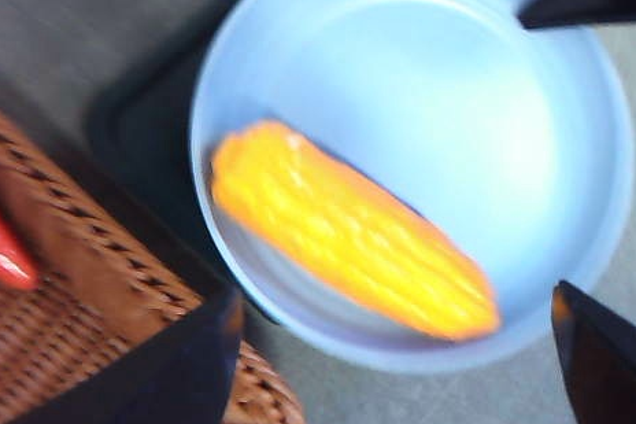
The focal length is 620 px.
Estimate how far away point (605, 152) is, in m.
0.328
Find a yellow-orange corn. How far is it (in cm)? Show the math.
Position in the image: (350, 229)
Opposite edges: (325, 284), (387, 191)
Size in pixels = √((387 - 325)² + (284 - 191)²) = 112 px
Actual size ≈ 5.2 cm
Depth = focal length × actual size / size in pixels = 620 × 5.2 / 112 = 28.8 cm
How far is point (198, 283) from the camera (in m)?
0.322
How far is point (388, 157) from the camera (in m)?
0.328
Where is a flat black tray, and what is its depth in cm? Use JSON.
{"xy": [129, 125], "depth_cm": 33.1}
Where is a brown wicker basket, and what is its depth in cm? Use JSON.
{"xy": [67, 250], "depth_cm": 28.1}
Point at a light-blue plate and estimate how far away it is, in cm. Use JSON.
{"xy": [499, 96], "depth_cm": 34.3}
